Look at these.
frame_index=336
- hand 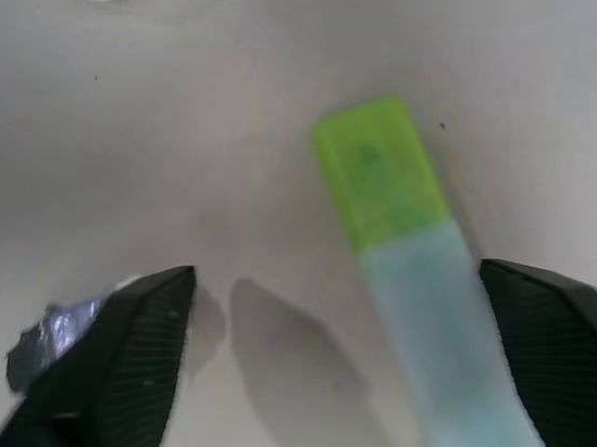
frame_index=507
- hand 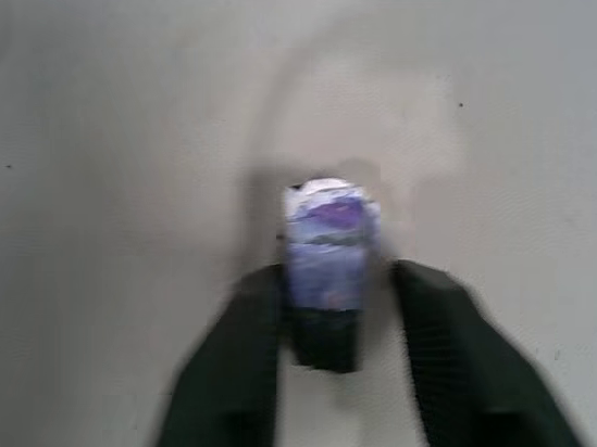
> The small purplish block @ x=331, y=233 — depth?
88 millimeters
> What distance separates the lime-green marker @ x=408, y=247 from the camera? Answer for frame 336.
104 millimeters
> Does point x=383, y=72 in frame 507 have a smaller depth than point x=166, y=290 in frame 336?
no
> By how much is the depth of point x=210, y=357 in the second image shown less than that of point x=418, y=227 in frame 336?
37 millimeters
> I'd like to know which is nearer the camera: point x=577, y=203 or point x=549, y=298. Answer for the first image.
point x=549, y=298
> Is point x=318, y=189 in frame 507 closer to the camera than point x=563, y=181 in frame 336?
yes
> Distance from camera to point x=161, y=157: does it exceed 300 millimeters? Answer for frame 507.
no
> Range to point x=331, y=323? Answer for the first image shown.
109 millimeters
